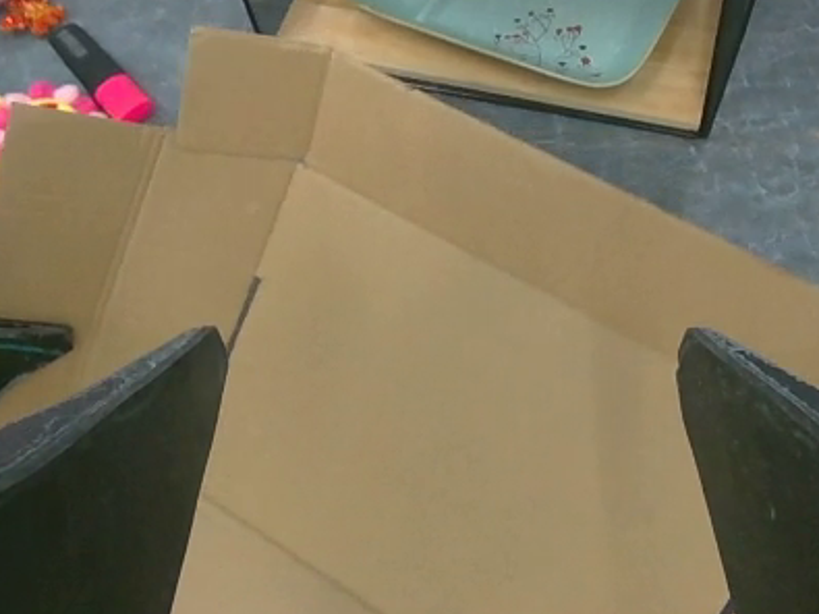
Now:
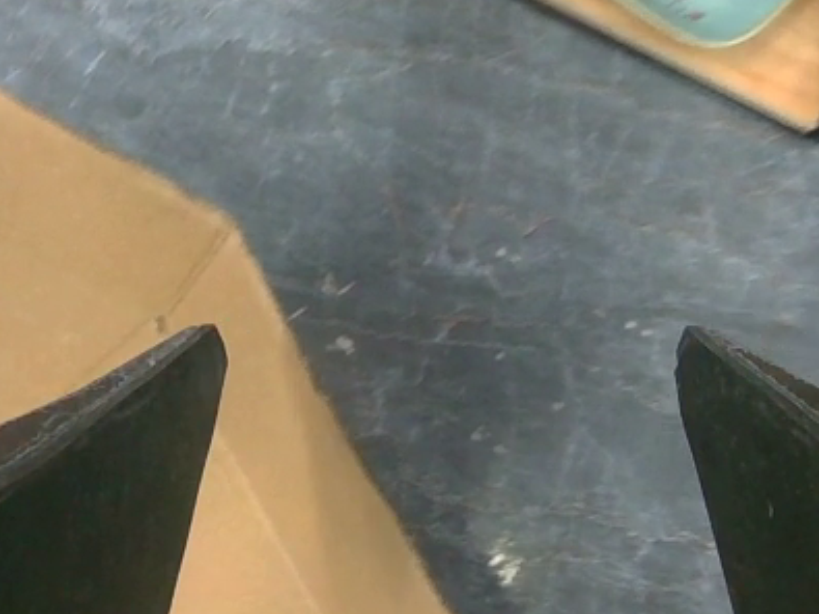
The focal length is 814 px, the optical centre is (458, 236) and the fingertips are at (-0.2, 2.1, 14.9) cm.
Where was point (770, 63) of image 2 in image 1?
[658, 94]
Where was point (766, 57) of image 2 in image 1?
[654, 90]
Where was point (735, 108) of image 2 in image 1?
[643, 129]
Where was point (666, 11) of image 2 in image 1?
[578, 75]
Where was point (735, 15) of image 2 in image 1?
[621, 66]
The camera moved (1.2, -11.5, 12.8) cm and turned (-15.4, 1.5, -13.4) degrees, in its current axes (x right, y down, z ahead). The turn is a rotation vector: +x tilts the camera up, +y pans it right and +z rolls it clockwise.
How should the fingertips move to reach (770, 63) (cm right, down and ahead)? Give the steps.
In image 1: (658, 94)
Lens distortion: small
Without the rotation = (658, 94) rotated by (15.4, -1.5, 13.4) degrees = (707, -91)
Shift in y = -91 - 63 = -154 px
Pixels from centre = -91 - 236 = -327 px
Depth = (focal length · move down - pixels from centre · move ahead) / shift = (814 · (-11.5) - (-327) · 12.8) / (-154) = (-9361 - (-4185.6)) / (-154) = -5175.4 / (-154) = 33.6 cm
Right of the camera = (x - centre x) · depth / focal length = (770 - 458) · 33.6 / 814 = 12.9 cm
Down from the camera = (y - centre y) · depth / focal length = (63 - 236) · 33.6 / 814 = -7.1 cm
From the fingertips = (right, down, depth) - fingertips = (12.9, -7.1, 33.6) - (-0.2, 2.1, 14.9) = (13.1, -9.2, 18.7) cm
Would the fingertips close on that exact spot? no
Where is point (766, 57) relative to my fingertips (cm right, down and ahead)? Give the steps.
In image 1: (654, 90)
Lens distortion: small
Without the rotation = (654, 90) rotated by (15.4, -1.5, 13.4) degrees = (704, -96)
Shift in y = -96 - 57 = -153 px
Pixels from centre = -96 - 236 = -332 px
Depth = (focal length · move down - pixels from centre · move ahead) / shift = (814 · (-11.5) - (-332) · 12.8) / (-153) = (-9361 - (-4249.6)) / (-153) = -5111.4 / (-153) = 33.4 cm
Right of the camera = (x - centre x) · depth / focal length = (766 - 458) · 33.4 / 814 = 12.6 cm
Down from the camera = (y - centre y) · depth / focal length = (57 - 236) · 33.4 / 814 = -7.3 cm
From the fingertips = (right, down, depth) - fingertips = (12.6, -7.3, 33.4) - (-0.2, 2.1, 14.9) = (12.8, -9.4, 18.5) cm
Would the fingertips close on that exact spot? no
